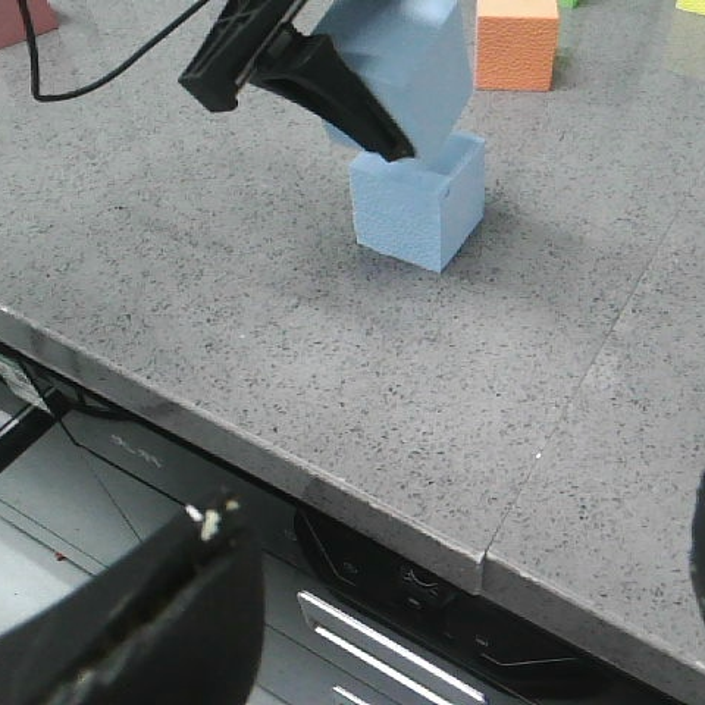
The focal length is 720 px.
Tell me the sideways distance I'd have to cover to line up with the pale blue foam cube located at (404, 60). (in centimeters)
2.9 left
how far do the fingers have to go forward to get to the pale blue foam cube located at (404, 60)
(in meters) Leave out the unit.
0.261
